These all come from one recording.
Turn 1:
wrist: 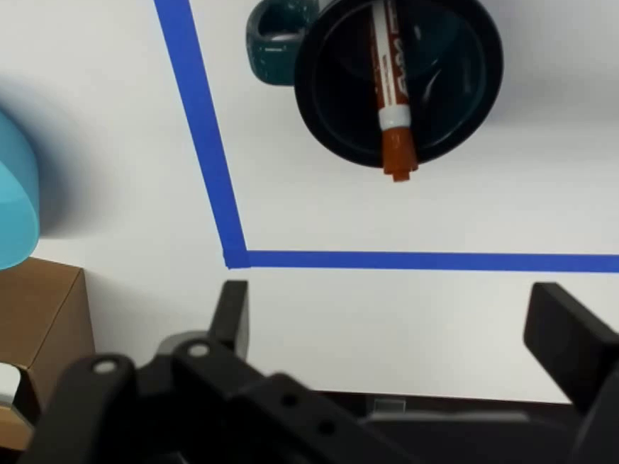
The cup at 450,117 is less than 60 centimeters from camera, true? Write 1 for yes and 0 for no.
1
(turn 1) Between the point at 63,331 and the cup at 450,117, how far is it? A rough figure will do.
44 centimeters
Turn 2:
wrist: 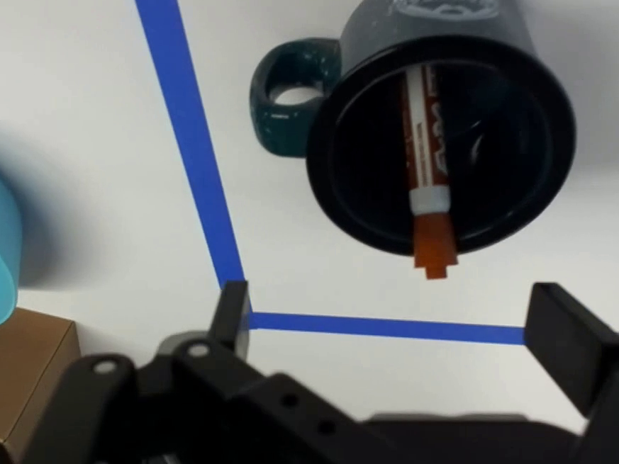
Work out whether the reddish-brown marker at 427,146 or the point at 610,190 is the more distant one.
The point at 610,190
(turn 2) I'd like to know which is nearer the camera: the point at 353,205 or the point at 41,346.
The point at 353,205
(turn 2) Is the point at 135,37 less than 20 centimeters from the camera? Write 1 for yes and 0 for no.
0
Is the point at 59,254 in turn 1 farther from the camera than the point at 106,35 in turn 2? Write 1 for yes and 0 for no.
1
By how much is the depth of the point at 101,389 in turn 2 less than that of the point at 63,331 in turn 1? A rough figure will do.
42 centimeters
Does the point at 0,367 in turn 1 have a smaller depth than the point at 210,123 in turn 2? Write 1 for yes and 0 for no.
0
